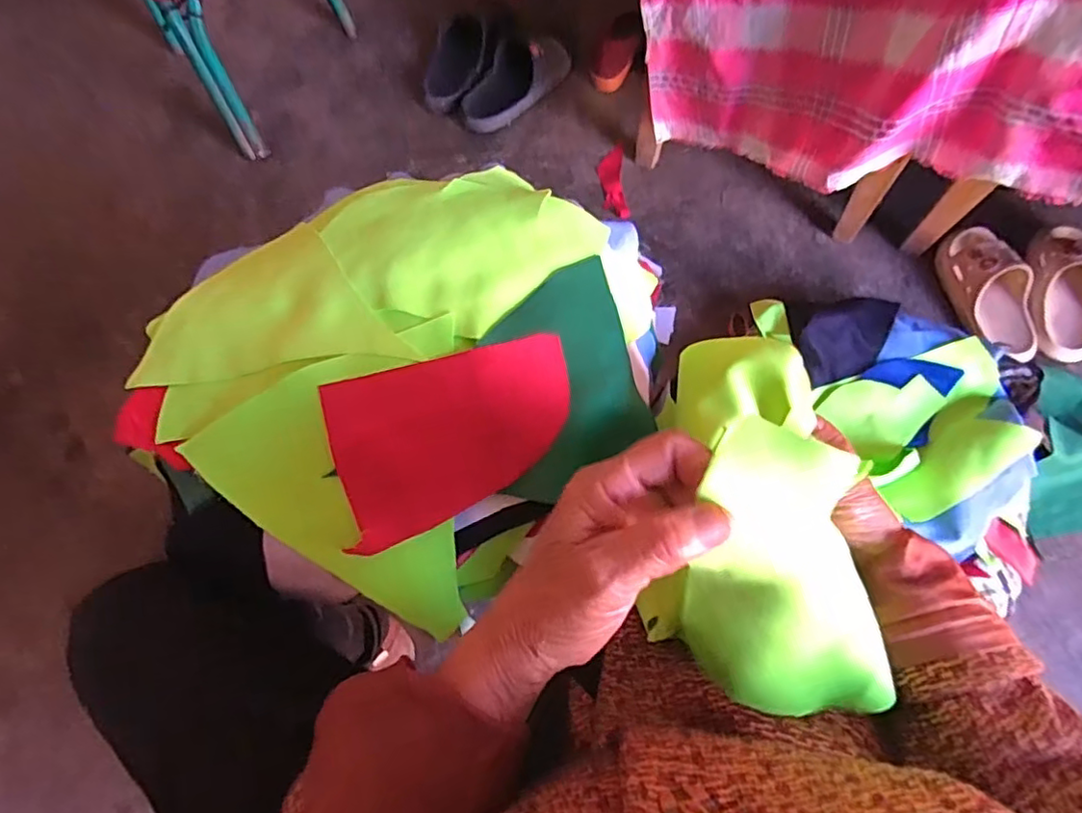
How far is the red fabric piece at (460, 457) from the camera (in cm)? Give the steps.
Edges: (335, 470), (569, 411)
True span across the view ≈ 15.0 cm
Span in pixels = √((569 − 335)² + (470 − 411)²) = 241 px
Focal length ≈ 610 px
Depth = focal length × true span / span in pixels = 610 × 15.0 / 241 = 38.0 cm
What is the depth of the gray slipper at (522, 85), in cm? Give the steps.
Edges: (464, 123), (562, 45)
True span across the view ≈ 22.3 cm
Span in pixels = √((562 − 464)² + (123 − 45)²) = 125 px
Depth = focal length × true span / span in pixels = 610 × 22.3 / 125 = 108.8 cm
